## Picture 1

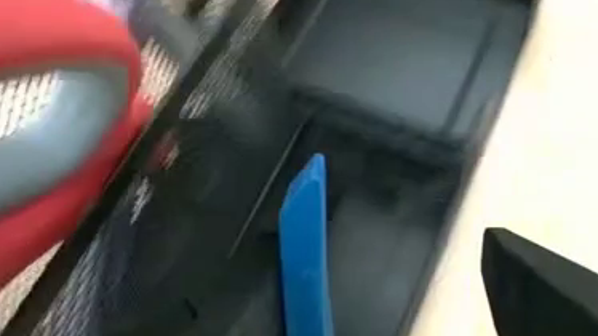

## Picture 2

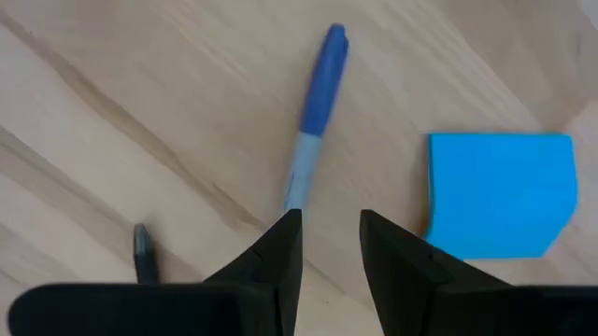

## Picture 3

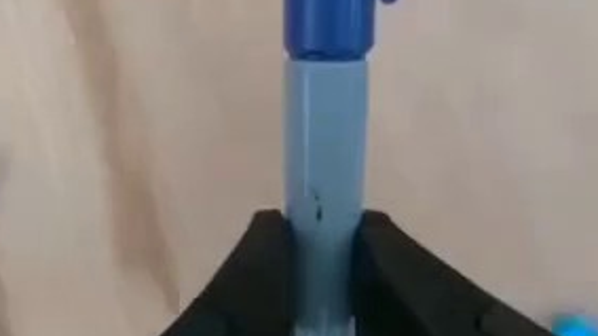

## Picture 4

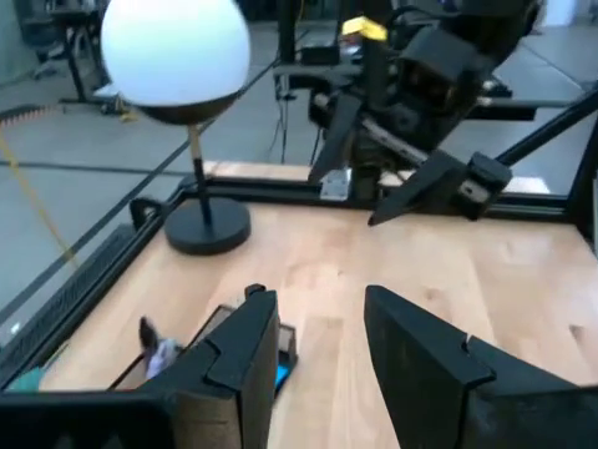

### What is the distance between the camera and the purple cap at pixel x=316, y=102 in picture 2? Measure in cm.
The purple cap at pixel x=316, y=102 in picture 2 appears at a camera distance of 14.3 centimeters.

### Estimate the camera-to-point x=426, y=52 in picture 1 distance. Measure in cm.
Relative to the camera, point x=426, y=52 in picture 1 sits at a depth of 20.3 centimeters.

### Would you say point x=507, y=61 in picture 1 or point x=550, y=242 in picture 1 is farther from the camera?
Out of point x=507, y=61 in picture 1 and point x=550, y=242 in picture 1, the one further from the camera is point x=507, y=61 in picture 1.

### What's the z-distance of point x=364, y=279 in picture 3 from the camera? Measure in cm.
Point x=364, y=279 in picture 3 has a depth from the camera of 8.8 centimeters.

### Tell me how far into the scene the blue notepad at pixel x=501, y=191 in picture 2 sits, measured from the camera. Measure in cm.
Measured from the camera, the blue notepad at pixel x=501, y=191 in picture 2 is 16.1 centimeters away.

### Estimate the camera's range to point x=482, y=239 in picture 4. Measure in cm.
Point x=482, y=239 in picture 4 has a depth from the camera of 68.9 centimeters.

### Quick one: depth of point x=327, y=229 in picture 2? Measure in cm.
The distance between the lens and point x=327, y=229 in picture 2 is 17.0 centimeters.

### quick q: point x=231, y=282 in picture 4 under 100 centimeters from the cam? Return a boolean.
true

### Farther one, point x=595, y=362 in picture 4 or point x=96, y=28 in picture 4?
Of point x=595, y=362 in picture 4 and point x=96, y=28 in picture 4, the more distant from the viewpoint is point x=96, y=28 in picture 4.

